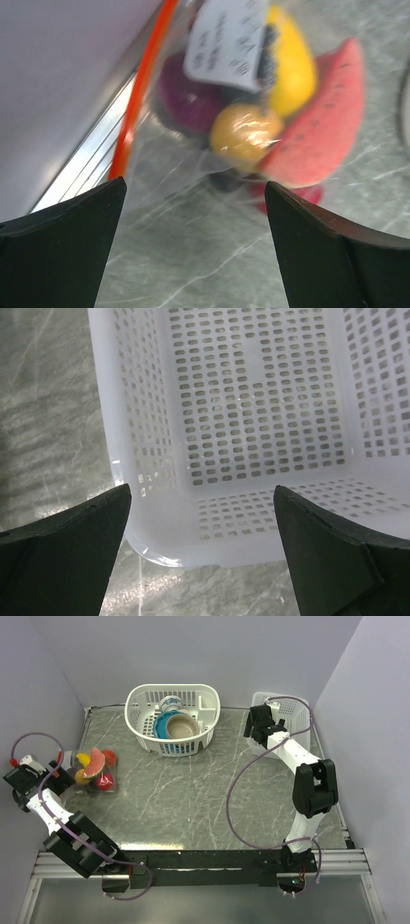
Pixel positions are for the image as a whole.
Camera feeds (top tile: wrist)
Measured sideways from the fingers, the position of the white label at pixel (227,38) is 22 mm right.
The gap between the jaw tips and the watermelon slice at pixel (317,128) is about 126 mm.
